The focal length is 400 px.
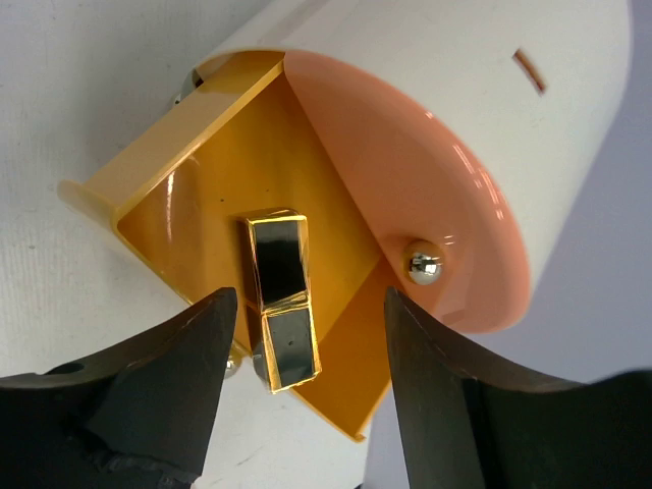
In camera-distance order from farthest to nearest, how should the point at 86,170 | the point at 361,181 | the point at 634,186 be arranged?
the point at 634,186 → the point at 86,170 → the point at 361,181

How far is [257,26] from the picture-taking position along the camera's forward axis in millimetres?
186

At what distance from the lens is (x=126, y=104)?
0.907 ft

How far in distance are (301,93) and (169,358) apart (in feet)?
0.393

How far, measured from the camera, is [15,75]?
233mm

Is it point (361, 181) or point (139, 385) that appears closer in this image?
point (139, 385)

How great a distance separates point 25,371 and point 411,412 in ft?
0.947

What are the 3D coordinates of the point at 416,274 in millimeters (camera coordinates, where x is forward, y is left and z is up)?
(195, -44, -12)

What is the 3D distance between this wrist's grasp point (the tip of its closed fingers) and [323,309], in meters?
0.173

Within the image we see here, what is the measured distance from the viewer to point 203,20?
0.298 meters

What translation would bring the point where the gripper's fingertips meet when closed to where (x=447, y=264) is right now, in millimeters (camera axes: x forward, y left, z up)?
(45, -65, 10)

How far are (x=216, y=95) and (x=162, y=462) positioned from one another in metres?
0.140

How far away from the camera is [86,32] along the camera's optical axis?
0.822 ft

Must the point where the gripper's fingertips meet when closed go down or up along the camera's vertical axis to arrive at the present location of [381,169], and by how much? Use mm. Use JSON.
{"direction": "up", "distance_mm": 52}

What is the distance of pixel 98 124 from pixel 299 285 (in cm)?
19.9

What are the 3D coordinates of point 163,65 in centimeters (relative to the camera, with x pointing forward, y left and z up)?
(28.6, 11.8, 13.4)

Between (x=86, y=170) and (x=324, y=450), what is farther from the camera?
(x=324, y=450)

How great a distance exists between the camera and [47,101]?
245 mm

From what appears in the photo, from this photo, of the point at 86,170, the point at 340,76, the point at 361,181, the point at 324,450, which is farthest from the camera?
the point at 324,450

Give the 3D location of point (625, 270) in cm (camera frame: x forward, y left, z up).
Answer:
(36.5, -27.6, -1.8)

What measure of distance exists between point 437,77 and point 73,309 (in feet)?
0.928

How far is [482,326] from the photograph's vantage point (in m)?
0.217

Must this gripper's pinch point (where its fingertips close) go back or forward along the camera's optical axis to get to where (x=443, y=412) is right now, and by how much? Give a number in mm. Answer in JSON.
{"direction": "back", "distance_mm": 75}

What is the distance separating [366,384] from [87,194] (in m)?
0.215

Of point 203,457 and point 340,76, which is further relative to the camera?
point 340,76

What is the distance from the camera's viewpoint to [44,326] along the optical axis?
273 mm

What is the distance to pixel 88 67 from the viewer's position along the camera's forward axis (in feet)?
0.839
